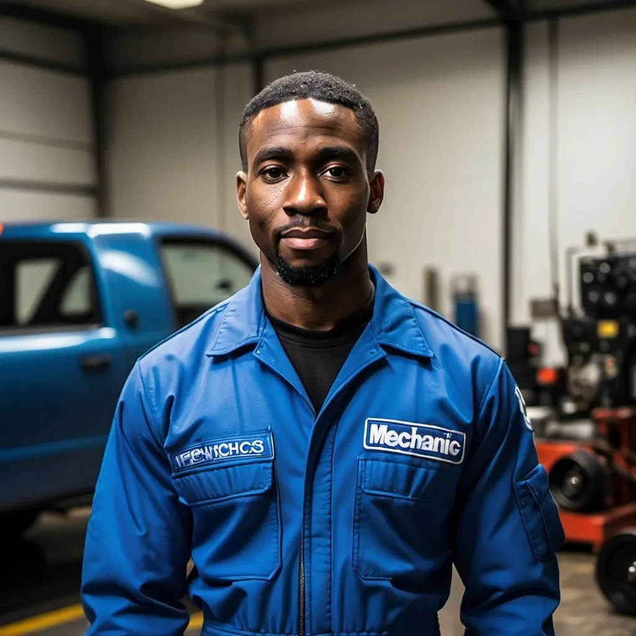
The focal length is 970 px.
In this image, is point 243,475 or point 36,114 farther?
point 36,114

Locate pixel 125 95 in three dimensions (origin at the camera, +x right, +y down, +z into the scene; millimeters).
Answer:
(-2427, -2804, 12203)

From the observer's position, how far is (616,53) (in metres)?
9.02

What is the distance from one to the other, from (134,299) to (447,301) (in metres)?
5.12

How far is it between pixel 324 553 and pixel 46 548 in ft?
15.6

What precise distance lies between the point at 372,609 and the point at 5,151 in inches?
398

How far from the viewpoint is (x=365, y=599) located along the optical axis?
1672mm

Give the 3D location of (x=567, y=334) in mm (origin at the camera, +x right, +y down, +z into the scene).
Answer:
(1755, 116, 6801)

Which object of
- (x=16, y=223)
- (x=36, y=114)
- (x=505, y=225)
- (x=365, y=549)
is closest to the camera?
(x=365, y=549)

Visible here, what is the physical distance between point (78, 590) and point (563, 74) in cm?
672

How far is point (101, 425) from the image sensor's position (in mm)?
5289

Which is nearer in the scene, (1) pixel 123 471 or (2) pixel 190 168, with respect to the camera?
(1) pixel 123 471

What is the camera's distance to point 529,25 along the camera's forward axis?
9539 millimetres

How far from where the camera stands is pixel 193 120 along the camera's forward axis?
1174cm

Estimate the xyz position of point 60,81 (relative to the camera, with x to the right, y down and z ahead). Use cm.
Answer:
(-311, -286, 1168)

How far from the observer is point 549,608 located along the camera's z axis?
175 centimetres

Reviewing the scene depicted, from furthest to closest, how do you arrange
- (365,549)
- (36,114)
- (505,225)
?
(36,114)
(505,225)
(365,549)

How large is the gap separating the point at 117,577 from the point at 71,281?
14.2 feet

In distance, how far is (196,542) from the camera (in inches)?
69.9

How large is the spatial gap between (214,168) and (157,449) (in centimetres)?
999

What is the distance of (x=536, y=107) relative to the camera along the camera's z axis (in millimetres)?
9484

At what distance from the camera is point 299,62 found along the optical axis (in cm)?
1100

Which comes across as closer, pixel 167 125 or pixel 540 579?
pixel 540 579
